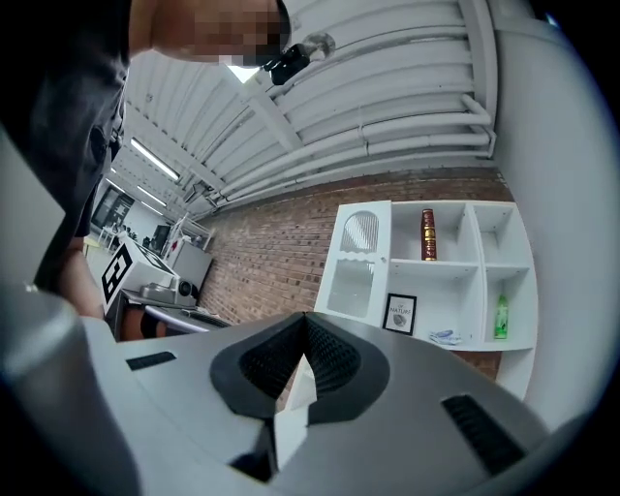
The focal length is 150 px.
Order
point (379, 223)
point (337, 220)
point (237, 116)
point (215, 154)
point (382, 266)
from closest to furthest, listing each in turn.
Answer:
1. point (382, 266)
2. point (379, 223)
3. point (337, 220)
4. point (237, 116)
5. point (215, 154)

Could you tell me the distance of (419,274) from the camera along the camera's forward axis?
0.608m

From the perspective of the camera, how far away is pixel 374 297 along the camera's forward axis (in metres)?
0.539

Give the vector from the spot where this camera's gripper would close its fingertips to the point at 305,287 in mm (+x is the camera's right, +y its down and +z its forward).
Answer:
(-6, 287, 992)

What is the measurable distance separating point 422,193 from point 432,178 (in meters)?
0.189

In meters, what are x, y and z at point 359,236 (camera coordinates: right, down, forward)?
(0.261, -0.032, 0.700)

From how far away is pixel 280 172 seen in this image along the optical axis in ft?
5.191

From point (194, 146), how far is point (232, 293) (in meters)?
2.423

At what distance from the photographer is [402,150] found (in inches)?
37.23

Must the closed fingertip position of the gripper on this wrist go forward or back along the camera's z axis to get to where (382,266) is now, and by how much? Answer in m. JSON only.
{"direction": "forward", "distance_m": 0.471}

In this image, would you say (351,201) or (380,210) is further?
(351,201)

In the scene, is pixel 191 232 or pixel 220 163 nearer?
pixel 220 163

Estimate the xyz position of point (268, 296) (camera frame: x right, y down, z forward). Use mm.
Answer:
(-343, 480, 1238)

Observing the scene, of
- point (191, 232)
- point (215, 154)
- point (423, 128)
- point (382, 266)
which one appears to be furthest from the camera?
point (191, 232)

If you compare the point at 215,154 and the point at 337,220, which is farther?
the point at 215,154

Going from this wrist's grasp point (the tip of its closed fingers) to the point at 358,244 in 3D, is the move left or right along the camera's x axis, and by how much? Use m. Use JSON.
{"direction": "right", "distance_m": 0.257}

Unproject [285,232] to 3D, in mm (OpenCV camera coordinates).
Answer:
(-230, -118, 1515)

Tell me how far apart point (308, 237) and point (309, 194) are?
1.922 feet

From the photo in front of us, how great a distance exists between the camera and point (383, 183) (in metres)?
1.147

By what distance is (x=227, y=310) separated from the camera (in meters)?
1.442

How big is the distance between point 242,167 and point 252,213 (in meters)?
0.821

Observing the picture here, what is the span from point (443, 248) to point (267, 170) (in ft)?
5.663

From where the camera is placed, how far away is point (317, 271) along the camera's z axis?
3.634 ft

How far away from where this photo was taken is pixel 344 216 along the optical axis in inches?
31.54

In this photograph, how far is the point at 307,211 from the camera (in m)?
1.480

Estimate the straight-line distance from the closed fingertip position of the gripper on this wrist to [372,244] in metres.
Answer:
0.625

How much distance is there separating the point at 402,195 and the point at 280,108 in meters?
1.429
